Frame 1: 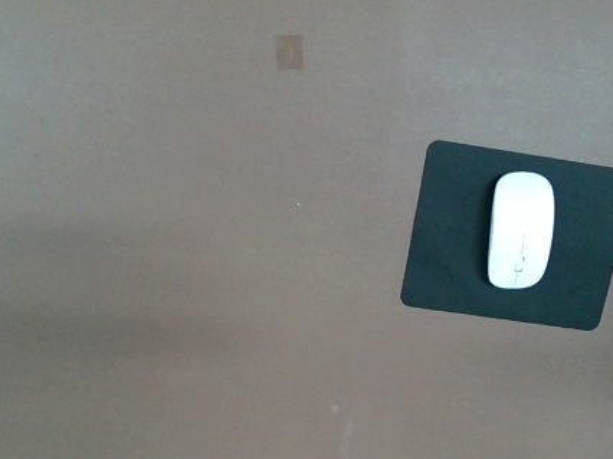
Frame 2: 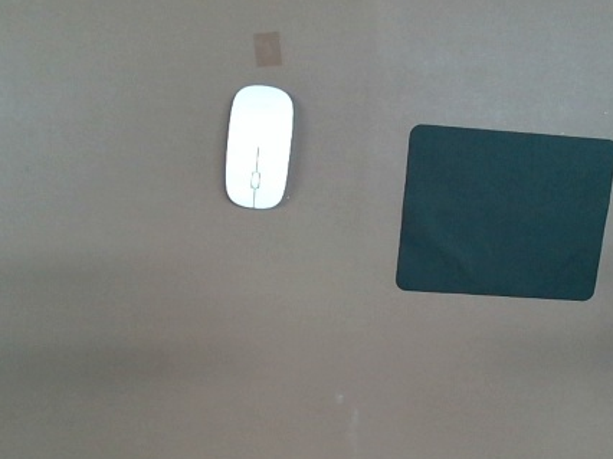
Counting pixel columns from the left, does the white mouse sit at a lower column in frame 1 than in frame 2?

no

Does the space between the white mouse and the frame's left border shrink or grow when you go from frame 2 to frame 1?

grow

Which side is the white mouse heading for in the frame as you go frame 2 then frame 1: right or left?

right

